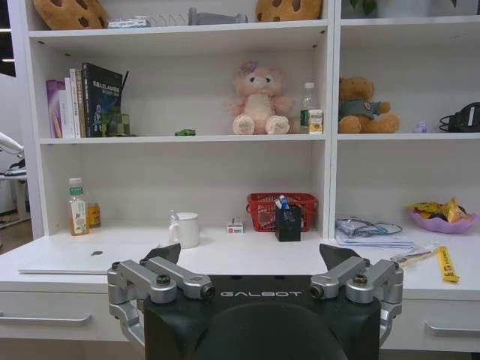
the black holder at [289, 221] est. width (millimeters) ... 80
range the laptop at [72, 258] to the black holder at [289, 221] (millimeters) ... 646
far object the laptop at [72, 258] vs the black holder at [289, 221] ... black holder
